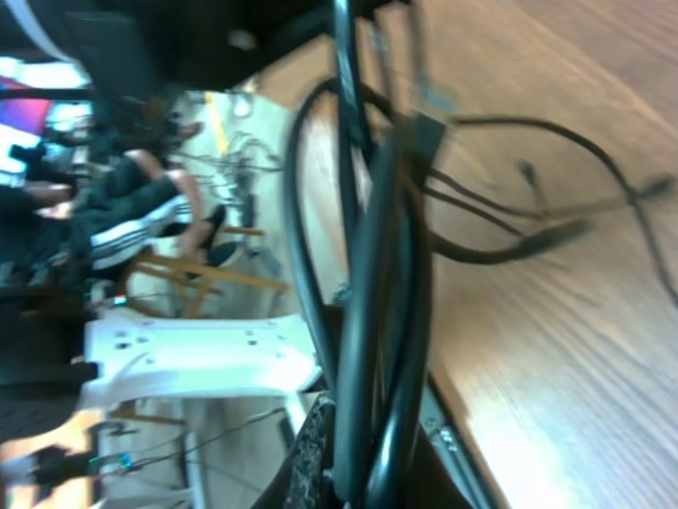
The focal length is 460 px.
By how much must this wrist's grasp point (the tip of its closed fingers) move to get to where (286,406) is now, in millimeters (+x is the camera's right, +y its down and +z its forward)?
(-234, 624, 1923)

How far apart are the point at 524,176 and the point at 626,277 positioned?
16.1cm

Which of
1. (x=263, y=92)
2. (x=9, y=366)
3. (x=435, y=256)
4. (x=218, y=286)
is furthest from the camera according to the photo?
(x=218, y=286)

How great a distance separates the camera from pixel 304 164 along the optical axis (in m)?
0.854

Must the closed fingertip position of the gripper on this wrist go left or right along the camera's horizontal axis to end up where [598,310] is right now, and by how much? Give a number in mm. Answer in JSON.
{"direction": "right", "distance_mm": 239}

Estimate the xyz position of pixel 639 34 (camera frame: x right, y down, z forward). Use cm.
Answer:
(30.5, -22.4, 43.6)

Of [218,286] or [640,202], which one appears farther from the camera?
[218,286]

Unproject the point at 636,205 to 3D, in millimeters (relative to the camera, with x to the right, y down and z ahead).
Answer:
(281, -46, 408)

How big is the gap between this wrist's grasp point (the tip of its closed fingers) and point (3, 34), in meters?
0.157

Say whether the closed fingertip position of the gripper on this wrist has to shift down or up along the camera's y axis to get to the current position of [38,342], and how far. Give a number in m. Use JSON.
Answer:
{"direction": "down", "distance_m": 0.025}

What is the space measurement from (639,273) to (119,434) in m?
1.320

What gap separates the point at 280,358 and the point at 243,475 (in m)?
2.011

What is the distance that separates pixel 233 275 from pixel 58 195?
77.4 centimetres

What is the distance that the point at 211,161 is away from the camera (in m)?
3.203

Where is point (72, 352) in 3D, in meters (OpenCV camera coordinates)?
(-0.188, 0.070, 0.341)

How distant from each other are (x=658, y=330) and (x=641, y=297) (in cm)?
3.1

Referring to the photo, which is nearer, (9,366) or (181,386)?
(9,366)

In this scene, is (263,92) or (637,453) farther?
(263,92)

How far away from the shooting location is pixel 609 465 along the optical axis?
38.4 centimetres

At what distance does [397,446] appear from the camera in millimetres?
68

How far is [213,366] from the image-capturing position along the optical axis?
1.322 ft

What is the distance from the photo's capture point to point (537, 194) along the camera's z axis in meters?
0.489

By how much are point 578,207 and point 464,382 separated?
22.9 centimetres

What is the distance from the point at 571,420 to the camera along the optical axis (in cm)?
41.6

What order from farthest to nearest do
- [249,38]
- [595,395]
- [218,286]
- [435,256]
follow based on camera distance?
[218,286]
[435,256]
[595,395]
[249,38]

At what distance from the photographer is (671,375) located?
1.187 feet

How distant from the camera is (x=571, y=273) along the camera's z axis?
44.3cm
